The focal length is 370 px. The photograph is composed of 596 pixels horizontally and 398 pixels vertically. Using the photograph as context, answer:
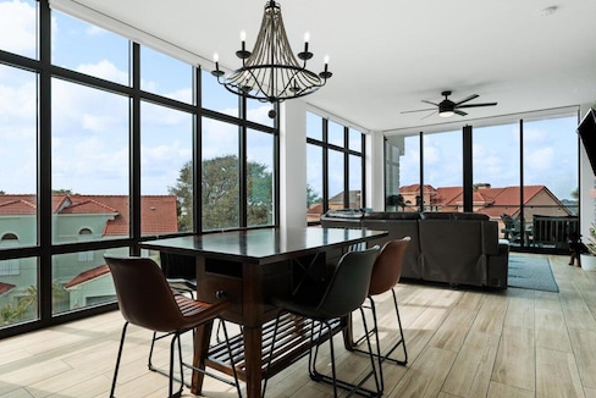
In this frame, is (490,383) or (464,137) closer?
(490,383)

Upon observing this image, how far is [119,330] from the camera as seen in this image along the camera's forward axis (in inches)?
120

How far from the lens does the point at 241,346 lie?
2.36 m

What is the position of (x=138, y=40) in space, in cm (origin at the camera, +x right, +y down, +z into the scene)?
(-166, -164, 377)

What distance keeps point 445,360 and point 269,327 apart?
1.22 m

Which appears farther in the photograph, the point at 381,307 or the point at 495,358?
the point at 381,307

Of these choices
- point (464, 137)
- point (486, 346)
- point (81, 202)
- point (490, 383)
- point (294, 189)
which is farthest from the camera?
point (464, 137)

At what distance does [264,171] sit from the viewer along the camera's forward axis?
18.8 feet

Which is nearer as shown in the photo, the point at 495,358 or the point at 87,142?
the point at 495,358

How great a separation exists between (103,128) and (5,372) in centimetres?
225

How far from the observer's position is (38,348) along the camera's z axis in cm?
260

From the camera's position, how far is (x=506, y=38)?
4234 mm

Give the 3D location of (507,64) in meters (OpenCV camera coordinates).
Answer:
(2.75, -1.78, 5.06)

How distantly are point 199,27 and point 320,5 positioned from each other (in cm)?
128

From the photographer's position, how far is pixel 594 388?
7.22 ft

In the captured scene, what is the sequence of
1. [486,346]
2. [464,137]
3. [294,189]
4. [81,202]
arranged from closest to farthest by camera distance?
[486,346]
[81,202]
[294,189]
[464,137]

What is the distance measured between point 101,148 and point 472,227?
4106 mm

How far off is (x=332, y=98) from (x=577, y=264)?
15.7ft

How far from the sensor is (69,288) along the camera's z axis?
10.7 feet

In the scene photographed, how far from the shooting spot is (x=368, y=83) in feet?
19.0

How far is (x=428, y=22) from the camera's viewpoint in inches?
151

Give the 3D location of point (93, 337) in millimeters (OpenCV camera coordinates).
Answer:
(-1642, 1112, 2859)

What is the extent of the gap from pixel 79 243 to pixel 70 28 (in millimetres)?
1981
